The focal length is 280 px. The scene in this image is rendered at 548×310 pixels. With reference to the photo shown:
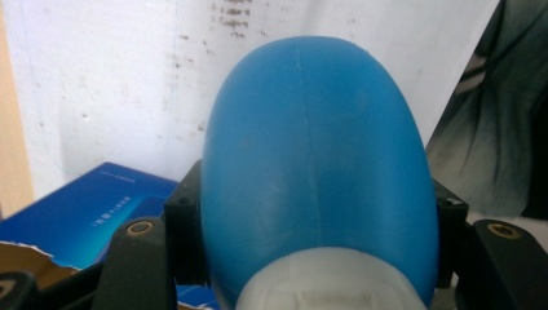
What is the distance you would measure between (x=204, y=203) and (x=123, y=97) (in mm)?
323

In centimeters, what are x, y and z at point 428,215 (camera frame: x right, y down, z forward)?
(3.8, 1.5, 6.9)

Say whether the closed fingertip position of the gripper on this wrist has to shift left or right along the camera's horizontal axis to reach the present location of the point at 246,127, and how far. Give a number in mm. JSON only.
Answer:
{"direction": "left", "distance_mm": 17}

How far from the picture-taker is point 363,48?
283mm

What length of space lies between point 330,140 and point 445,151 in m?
0.441

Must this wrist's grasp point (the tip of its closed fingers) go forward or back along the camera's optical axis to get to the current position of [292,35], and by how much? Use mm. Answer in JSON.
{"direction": "forward", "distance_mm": 173}

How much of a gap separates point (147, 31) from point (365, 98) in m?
0.306

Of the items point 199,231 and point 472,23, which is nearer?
point 199,231

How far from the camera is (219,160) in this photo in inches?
2.89

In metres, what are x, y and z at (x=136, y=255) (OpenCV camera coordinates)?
(-0.030, 0.022, 0.061)

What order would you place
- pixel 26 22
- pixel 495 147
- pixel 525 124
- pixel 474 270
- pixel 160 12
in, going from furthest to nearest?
pixel 495 147 > pixel 525 124 > pixel 26 22 > pixel 160 12 > pixel 474 270

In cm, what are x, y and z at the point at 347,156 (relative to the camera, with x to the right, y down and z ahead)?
(1.7, 0.0, 6.8)

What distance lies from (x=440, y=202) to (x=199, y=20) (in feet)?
0.957

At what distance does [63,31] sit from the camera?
316 mm

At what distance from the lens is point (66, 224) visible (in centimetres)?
26.8

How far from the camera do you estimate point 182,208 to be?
7.5 centimetres

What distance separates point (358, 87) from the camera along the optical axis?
0.246 ft

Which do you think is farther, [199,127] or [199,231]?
[199,127]

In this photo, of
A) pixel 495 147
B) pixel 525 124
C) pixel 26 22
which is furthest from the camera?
pixel 495 147

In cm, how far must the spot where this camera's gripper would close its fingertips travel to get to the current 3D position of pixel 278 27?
22.0

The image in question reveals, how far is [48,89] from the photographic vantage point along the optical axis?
34.8cm

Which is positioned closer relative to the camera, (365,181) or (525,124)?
(365,181)

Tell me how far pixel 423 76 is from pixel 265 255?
290mm

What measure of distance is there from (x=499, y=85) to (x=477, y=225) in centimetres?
46.2

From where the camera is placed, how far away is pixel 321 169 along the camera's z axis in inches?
2.63

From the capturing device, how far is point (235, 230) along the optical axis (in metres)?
0.067

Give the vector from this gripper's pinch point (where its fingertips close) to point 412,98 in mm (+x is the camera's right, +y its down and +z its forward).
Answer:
(137, -67, 182)
